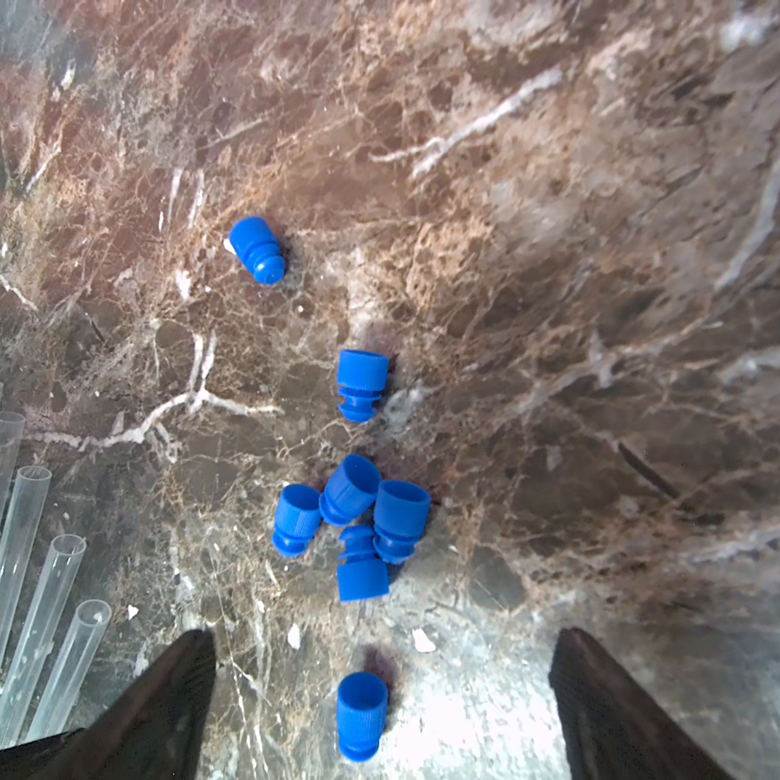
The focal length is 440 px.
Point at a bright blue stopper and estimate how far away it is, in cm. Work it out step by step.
Position in the image: (361, 691)
Edges: (336, 715), (384, 718)
Apparent span = √((384 − 336)² + (718 − 715)²) = 48 px
Physical span ≈ 1.5 cm
Distance = focal length × physical span / apparent span = 440 × 1.5 / 48 = 13.8 cm
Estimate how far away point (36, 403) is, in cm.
25.7
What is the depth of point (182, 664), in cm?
8.2
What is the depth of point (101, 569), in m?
0.218
